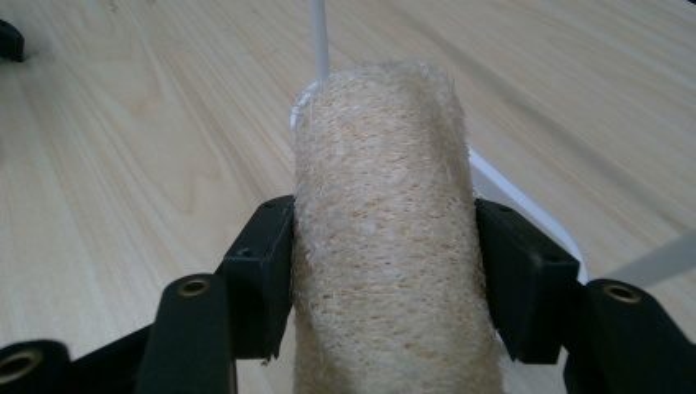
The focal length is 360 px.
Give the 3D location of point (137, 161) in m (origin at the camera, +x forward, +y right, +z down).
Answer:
(0.197, -0.117, -0.019)

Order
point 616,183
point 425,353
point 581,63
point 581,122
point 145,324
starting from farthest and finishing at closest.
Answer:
point 581,63 > point 581,122 > point 616,183 > point 145,324 > point 425,353

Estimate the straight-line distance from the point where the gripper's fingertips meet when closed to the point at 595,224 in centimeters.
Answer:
12.9

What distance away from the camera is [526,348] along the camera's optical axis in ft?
0.22

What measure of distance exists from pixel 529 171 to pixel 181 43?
23.8 cm

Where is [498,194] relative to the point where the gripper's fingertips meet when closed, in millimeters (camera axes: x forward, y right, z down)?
(58, 63, -8)

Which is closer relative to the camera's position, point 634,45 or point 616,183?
point 616,183

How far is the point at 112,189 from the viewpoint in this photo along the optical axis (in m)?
0.19

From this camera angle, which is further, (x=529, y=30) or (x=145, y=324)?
(x=529, y=30)

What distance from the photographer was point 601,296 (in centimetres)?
6.1

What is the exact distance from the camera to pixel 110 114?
0.21m

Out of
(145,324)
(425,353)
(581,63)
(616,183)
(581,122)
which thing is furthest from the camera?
(581,63)

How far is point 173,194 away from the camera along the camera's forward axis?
186 mm

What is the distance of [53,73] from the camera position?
0.23 meters

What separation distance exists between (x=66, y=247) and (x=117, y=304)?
0.04 metres

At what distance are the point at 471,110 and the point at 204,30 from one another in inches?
7.58

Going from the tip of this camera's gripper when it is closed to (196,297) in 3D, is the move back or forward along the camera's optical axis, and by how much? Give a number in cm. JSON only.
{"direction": "back", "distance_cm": 5.2}

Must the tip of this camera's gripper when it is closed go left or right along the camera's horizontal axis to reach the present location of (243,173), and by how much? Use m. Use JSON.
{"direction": "left", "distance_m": 0.065}

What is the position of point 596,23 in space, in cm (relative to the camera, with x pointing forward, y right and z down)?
(24.9, 17.6, -12.2)

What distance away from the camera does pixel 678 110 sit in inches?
8.25

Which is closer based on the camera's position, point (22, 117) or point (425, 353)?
point (425, 353)

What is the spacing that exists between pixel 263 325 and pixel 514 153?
0.17 meters

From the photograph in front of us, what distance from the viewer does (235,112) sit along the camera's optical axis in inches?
8.40

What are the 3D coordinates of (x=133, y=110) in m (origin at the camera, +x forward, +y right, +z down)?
(0.216, -0.130, -0.052)

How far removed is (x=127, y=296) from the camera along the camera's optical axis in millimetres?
160

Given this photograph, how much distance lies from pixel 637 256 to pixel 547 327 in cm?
14.1

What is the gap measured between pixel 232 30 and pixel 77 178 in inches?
5.47
